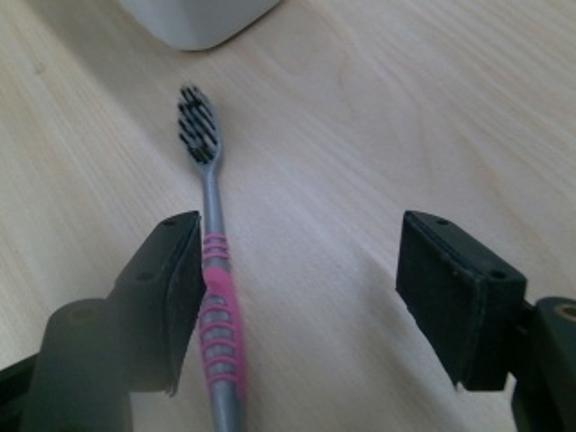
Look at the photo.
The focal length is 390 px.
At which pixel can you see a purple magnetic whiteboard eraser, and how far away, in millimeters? No purple magnetic whiteboard eraser in view
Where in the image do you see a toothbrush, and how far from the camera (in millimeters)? (213,270), 128 mm
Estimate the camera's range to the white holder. 146 mm
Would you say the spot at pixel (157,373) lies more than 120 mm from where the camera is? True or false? False
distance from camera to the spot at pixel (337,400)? 116 mm
